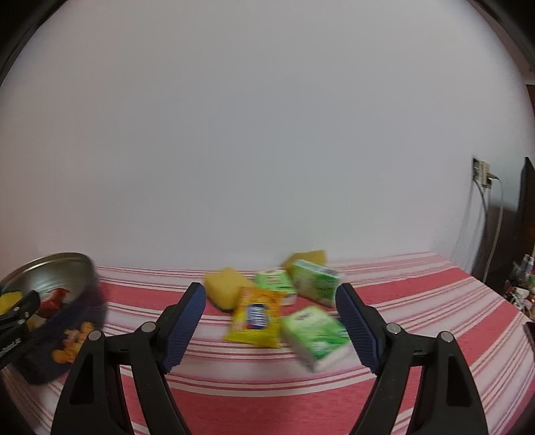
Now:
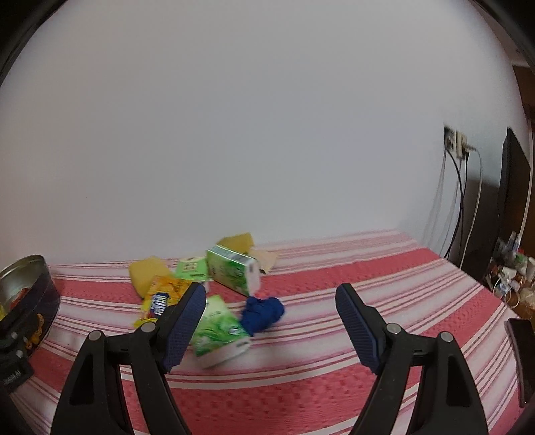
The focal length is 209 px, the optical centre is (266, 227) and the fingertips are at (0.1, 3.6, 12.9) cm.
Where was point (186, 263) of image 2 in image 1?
[267, 275]
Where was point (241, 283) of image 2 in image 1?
[329, 294]
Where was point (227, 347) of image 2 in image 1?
[340, 349]
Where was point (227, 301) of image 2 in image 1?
[324, 310]
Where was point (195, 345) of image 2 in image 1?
[311, 350]
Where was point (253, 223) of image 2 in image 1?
[316, 240]
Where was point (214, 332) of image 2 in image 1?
[327, 336]
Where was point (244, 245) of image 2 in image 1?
[319, 261]
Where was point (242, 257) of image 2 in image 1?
[332, 271]
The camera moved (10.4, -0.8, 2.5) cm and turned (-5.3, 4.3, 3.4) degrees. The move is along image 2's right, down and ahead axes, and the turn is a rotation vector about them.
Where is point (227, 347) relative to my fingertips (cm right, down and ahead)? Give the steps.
Same point in image 1: (340, 349)
Lens distortion: too large to triangulate
Estimated depth ≈ 17.1 cm
Right of the camera ≈ -3.7 cm
Down from the camera ≈ 11.3 cm
Offset = (right, down, depth) − fingertips = (-3.7, 11.3, 17.1) − (0.1, 3.6, 12.9) = (-3.8, 7.7, 4.2) cm
Is that point where the fingertips would close? no
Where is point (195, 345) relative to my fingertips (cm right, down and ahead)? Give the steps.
Same point in image 1: (311, 350)
Lens distortion: too large to triangulate
Estimated depth ≈ 16.6 cm
Right of the camera ≈ -6.7 cm
Down from the camera ≈ 11.1 cm
Offset = (right, down, depth) − fingertips = (-6.7, 11.1, 16.6) − (0.1, 3.6, 12.9) = (-6.8, 7.5, 3.7) cm
Is that point where the fingertips would close? no
